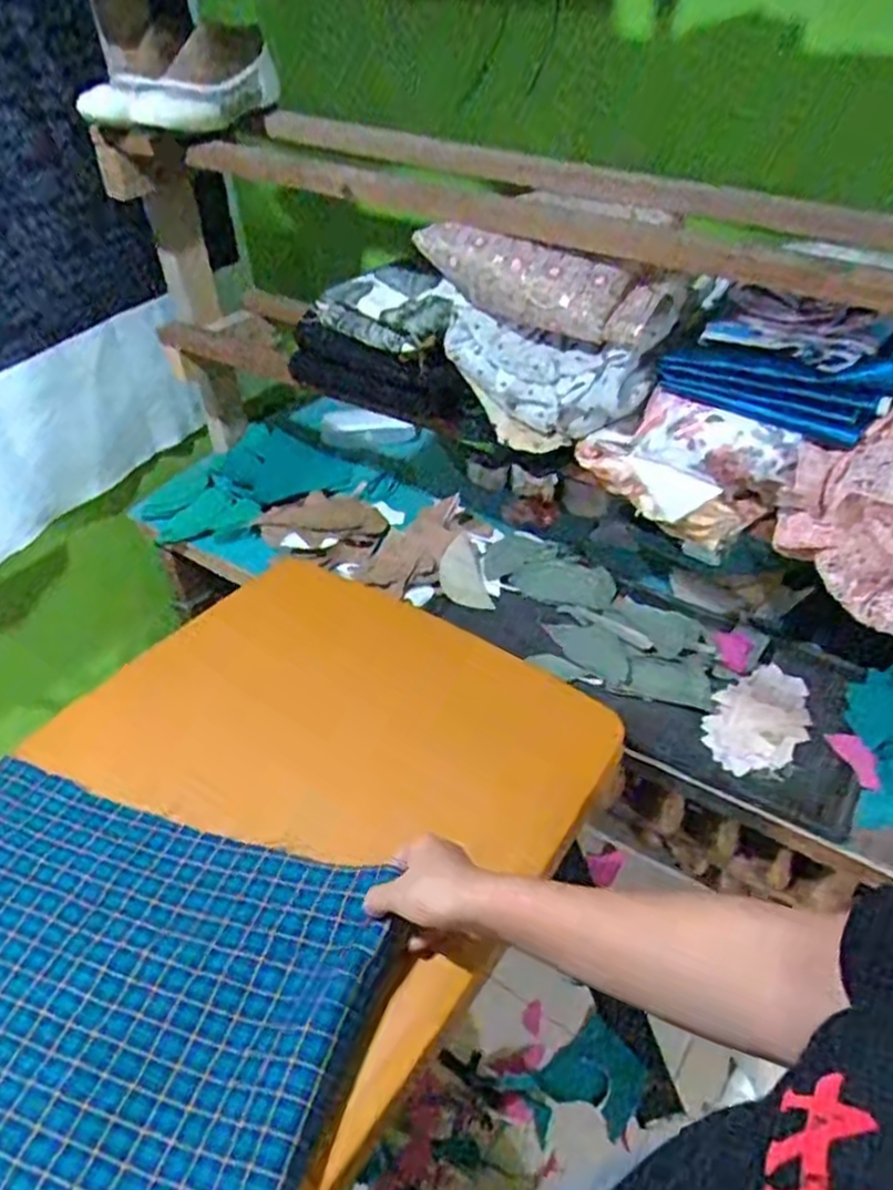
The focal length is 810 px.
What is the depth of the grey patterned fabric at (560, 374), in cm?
79.9
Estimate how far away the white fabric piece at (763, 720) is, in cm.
89.4
